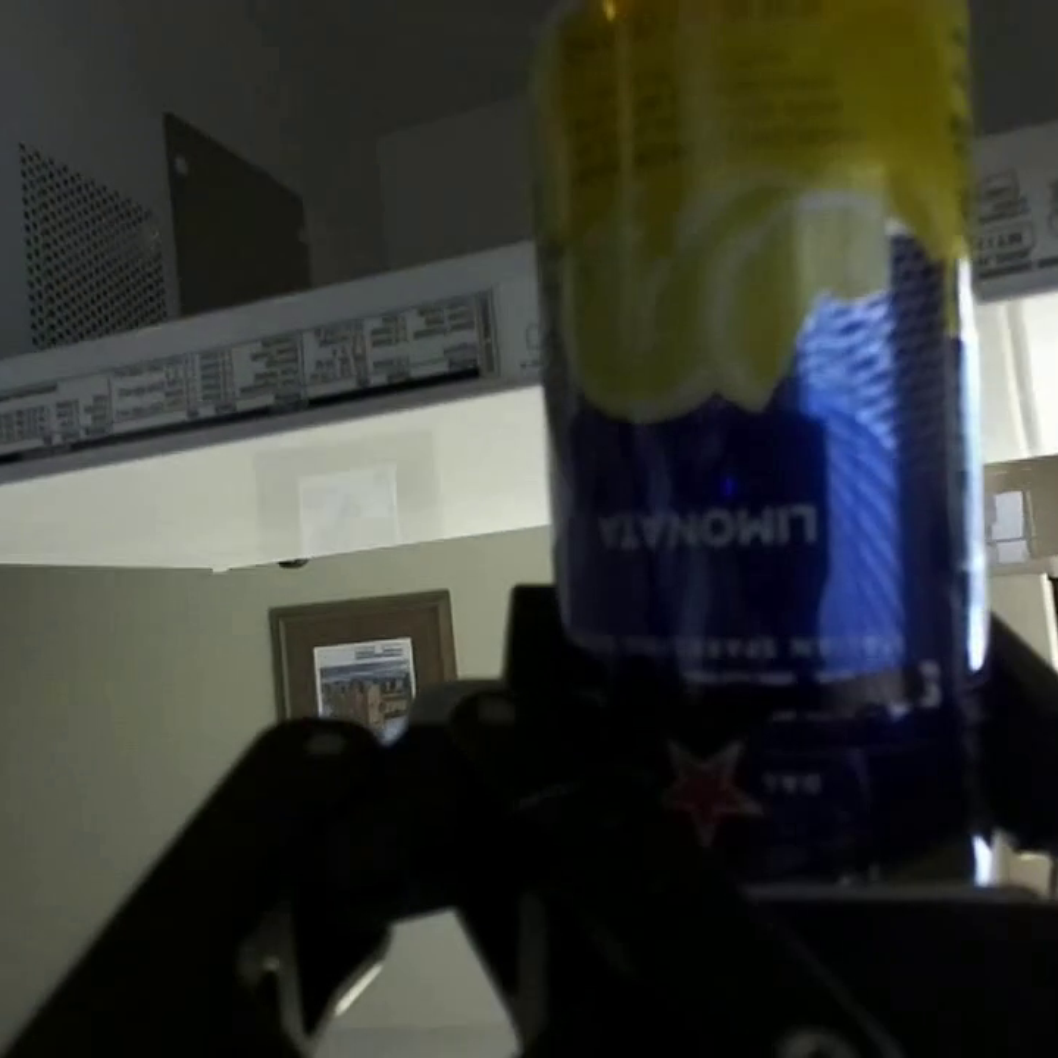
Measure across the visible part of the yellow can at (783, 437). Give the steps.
Physical size ~ 5.2 cm
Edges: (549, 446), (974, 431)
Size in pixels = sqrt((974 - 549)**2 + (446 - 431)**2) = 425 px
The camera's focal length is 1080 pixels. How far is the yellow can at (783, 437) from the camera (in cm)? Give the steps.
Depth = focal length * physical size / size in pixels = 1080 * 5.2 / 425 = 13.2 cm
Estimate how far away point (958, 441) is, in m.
0.130
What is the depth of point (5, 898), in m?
2.473
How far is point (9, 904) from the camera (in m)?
2.471
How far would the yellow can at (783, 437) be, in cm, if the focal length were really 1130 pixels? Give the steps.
Depth = focal length * physical size / size in pixels = 1130 * 5.2 / 425 = 13.8 cm
